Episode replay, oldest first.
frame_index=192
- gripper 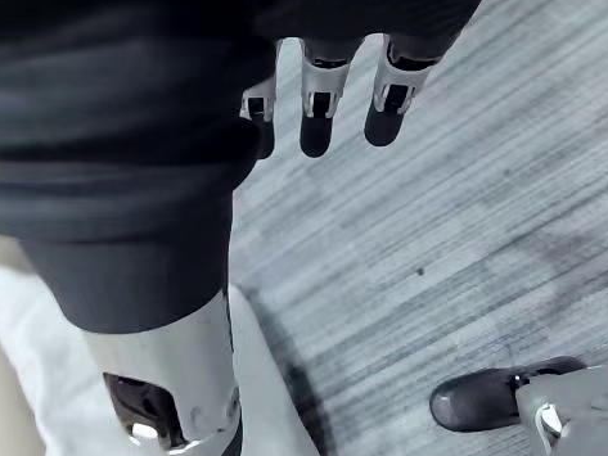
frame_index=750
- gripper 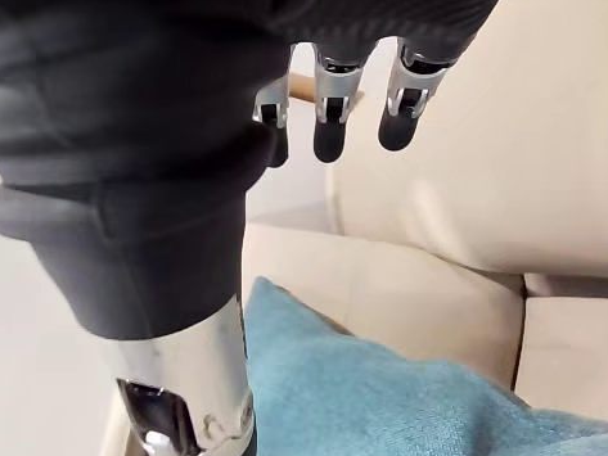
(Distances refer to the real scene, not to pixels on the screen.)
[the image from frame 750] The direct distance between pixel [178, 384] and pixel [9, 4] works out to 58 mm.
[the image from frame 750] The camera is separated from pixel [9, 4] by 35 mm.
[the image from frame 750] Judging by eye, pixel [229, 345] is 70 mm from the camera.
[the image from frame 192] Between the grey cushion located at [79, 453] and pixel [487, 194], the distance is 586 mm.
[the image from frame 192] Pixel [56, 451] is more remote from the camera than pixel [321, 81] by 167 mm.
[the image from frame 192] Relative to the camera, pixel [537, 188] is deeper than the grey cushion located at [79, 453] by 256 mm.
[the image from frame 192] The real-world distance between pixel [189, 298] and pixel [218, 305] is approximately 8 mm.
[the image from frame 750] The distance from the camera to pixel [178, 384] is 66 mm.
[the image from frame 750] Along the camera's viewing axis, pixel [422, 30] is 81 mm out.
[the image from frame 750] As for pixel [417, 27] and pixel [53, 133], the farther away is pixel [417, 27].
